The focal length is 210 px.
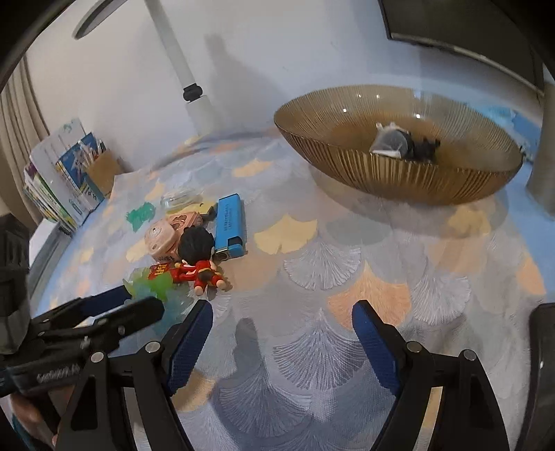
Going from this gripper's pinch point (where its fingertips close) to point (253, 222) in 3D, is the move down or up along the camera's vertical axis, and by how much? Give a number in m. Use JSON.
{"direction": "up", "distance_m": 0.058}

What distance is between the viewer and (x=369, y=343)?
3.31 inches

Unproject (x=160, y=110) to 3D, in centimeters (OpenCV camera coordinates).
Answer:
(-28.0, -31.6, 36.8)

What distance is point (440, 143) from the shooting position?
0.184 metres

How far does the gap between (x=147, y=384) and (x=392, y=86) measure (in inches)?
15.46

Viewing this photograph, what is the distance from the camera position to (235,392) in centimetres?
10.6

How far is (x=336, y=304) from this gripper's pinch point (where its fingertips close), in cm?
3.5

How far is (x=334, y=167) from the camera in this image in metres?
0.135

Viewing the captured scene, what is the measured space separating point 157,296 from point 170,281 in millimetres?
17

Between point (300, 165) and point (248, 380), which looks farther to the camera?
point (300, 165)

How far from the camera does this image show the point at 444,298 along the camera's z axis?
106 millimetres

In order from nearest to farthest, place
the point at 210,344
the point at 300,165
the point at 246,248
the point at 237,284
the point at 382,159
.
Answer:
the point at 382,159 < the point at 210,344 < the point at 237,284 < the point at 246,248 < the point at 300,165

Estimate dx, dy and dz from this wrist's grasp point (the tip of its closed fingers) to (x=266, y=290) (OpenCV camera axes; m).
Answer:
(-0.010, -0.005, 0.021)

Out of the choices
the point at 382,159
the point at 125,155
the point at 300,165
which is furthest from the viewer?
the point at 125,155

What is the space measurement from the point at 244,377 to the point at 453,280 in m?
0.154

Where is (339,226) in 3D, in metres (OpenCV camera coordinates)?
(0.049, -0.016, 0.170)

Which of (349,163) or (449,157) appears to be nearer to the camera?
(349,163)

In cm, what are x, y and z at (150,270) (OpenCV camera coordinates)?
(-12.9, 2.5, 18.4)

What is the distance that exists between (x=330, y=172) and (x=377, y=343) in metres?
0.122

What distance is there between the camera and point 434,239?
0.445 feet

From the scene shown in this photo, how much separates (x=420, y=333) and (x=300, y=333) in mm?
75

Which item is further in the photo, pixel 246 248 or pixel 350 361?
pixel 246 248

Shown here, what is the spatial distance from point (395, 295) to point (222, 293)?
12.5 centimetres

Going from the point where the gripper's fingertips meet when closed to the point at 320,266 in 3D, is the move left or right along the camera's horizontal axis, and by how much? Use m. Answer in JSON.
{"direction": "right", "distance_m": 0.028}

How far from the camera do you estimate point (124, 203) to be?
360mm

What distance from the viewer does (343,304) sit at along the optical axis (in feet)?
0.419

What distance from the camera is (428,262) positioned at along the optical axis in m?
0.127
